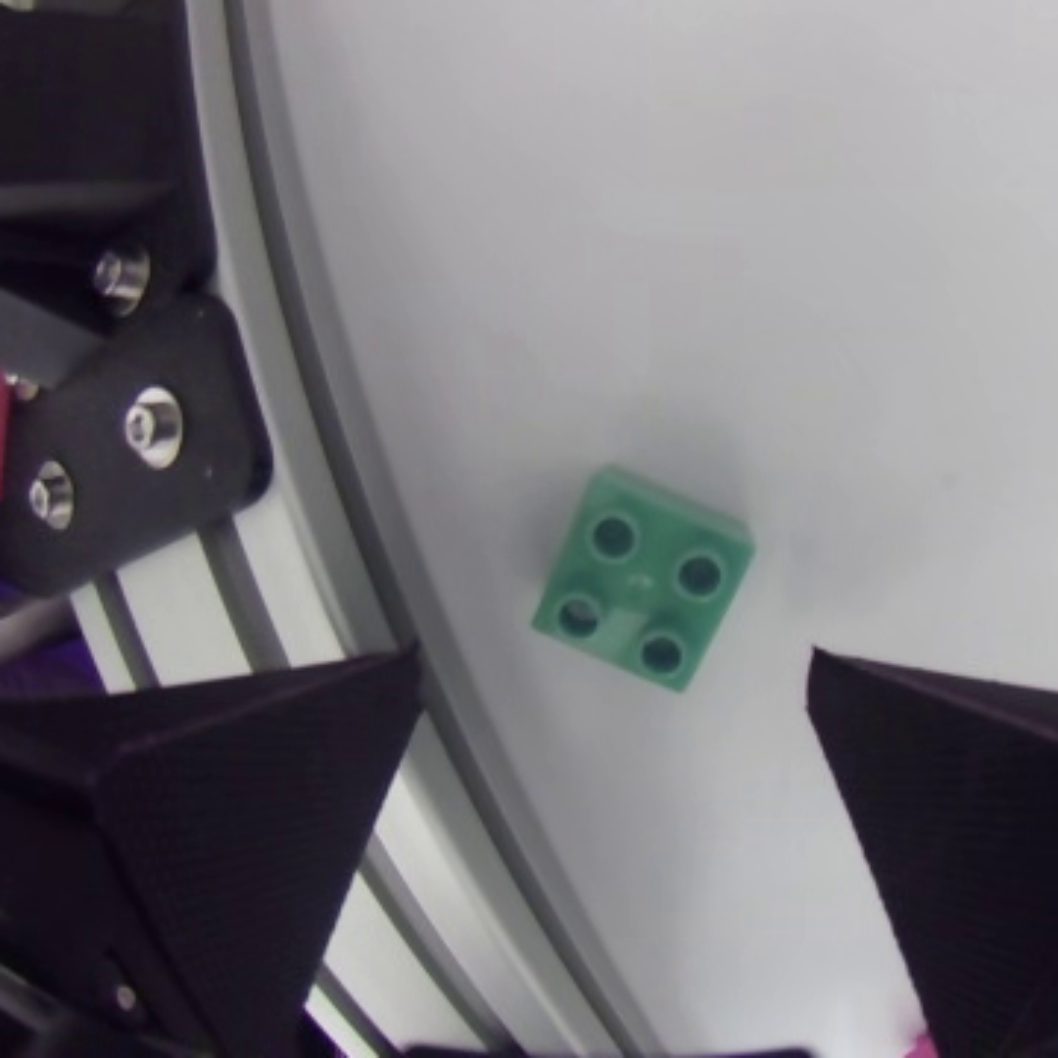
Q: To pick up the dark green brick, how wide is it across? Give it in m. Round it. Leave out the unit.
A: 0.03
